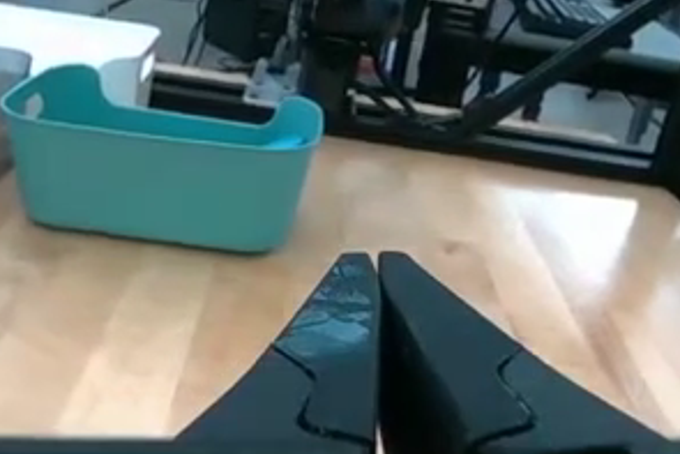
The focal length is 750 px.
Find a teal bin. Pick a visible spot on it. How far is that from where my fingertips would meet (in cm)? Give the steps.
Where the fingertips would meet: pixel (368, 299), depth ≈ 11.0 cm
Teal bin: pixel (160, 160), depth ≈ 46.7 cm
Forward = object depth − fingertip depth = 46.7 − 11.0 = 35.7 cm
Right of the fingertips ≈ -9.7 cm
Down from the fingertips ≈ -2.4 cm
Distance = √(forward² + right² + down²) = √(35.7² + (-9.7)² + (-2.4)²) = 37.1 cm
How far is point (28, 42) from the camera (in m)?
0.688
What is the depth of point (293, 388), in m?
0.066
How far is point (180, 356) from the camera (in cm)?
38.2
